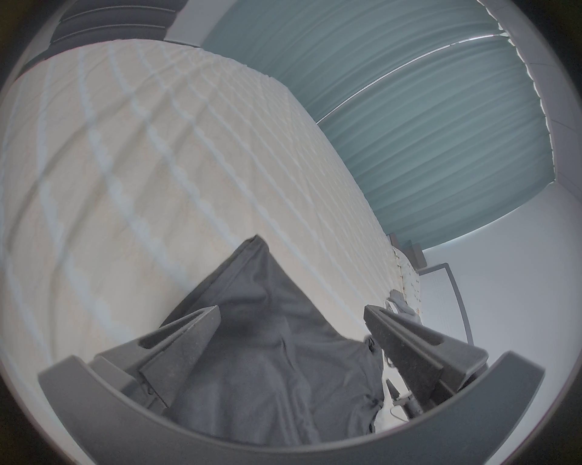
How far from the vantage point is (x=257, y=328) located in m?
0.160

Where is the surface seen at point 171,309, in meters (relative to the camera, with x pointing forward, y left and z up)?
(0.114, 0.108, -0.070)

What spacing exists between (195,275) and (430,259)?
203.6 cm

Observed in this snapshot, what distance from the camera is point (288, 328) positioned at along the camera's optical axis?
7.53 inches

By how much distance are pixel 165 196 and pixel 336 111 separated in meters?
1.438

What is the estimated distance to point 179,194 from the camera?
15.8cm

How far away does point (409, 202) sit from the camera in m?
1.285

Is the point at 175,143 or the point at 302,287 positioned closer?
the point at 175,143

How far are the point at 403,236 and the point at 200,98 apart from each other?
6.488ft

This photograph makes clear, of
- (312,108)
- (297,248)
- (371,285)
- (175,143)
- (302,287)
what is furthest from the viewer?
(312,108)

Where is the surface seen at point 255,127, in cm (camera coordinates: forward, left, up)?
(33.5, 8.4, 25.7)

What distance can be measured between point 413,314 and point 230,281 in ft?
2.146

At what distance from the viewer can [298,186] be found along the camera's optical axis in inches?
14.63

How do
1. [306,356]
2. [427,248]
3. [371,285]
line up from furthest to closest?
[427,248]
[371,285]
[306,356]

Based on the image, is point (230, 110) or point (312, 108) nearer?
point (230, 110)

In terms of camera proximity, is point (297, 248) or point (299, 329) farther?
point (297, 248)

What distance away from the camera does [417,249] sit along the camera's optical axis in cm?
149.4

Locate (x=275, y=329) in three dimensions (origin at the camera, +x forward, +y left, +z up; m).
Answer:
(0.176, 0.018, -0.119)

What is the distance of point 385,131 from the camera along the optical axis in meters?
1.030

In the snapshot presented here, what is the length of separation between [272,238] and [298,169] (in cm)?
25.0

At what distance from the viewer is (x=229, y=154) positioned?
23.9 centimetres

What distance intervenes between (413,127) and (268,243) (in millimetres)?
1513

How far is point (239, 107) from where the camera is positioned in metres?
0.320
